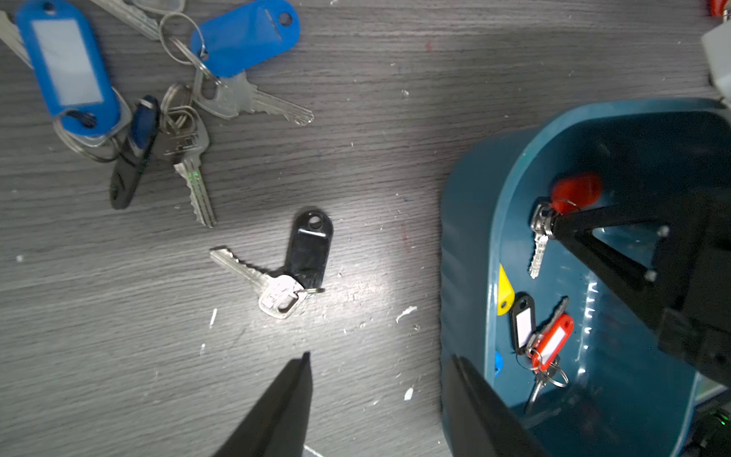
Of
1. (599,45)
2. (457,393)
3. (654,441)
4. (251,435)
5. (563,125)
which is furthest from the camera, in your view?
(654,441)

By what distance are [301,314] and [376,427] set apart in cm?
10.1

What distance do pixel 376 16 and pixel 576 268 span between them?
21.9cm

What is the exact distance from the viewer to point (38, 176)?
12.0 centimetres

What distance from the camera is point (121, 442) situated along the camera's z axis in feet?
0.52

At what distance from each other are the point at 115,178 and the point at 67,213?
2.7cm

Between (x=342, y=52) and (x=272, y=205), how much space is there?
8.2cm

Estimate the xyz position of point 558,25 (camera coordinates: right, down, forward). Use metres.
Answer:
(0.119, -0.118, 0.166)

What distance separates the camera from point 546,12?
0.532ft

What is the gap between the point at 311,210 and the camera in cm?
15.4

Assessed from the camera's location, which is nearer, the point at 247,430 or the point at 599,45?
the point at 247,430

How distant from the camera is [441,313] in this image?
0.606 ft

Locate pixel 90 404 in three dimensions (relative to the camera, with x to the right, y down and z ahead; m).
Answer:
(-0.139, 0.083, 0.148)

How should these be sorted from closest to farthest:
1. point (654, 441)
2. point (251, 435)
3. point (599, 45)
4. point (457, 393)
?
point (251, 435) → point (457, 393) → point (599, 45) → point (654, 441)

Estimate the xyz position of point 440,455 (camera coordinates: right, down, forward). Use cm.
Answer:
(6.0, 16.8, 22.6)

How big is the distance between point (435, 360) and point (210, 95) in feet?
0.67

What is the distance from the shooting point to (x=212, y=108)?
129 mm

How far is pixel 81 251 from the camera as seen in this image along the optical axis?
13.1 centimetres

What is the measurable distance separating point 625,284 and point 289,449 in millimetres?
159

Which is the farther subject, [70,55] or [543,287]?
[543,287]

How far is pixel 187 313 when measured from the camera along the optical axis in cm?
15.0

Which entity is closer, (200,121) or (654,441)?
(200,121)

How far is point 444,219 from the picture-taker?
16.4cm
